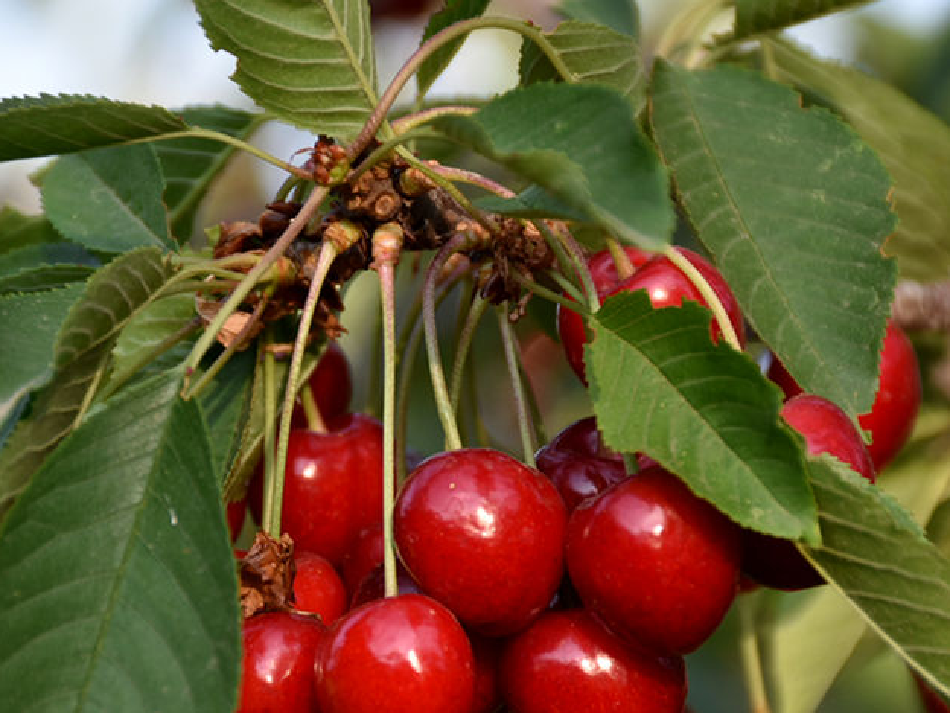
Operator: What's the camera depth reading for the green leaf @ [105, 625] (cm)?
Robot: about 22.3 centimetres
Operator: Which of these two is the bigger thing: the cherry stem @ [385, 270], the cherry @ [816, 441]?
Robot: the cherry stem
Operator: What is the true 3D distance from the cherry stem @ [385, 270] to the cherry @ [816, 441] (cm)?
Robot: about 6.8 centimetres
